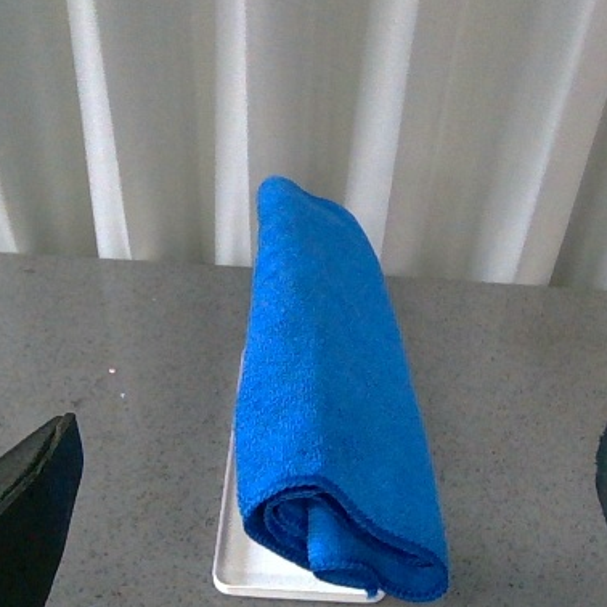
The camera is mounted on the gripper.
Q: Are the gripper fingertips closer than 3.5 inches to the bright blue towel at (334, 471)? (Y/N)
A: N.
